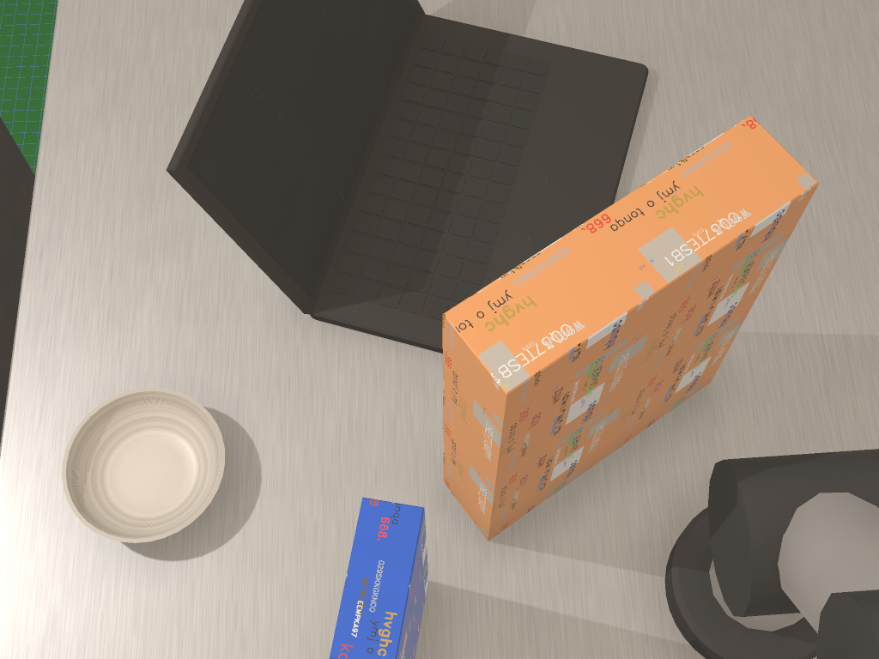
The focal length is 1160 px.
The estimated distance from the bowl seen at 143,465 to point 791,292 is 518 millimeters.
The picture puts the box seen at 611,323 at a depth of 595 millimeters.
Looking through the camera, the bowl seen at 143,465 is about 859 millimeters away.
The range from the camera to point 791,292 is 921 millimeters.
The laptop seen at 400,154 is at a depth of 962 millimeters.
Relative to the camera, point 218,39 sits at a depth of 1030 millimeters.
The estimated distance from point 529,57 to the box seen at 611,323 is 472 millimeters.
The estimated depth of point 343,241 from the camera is 929 millimeters.
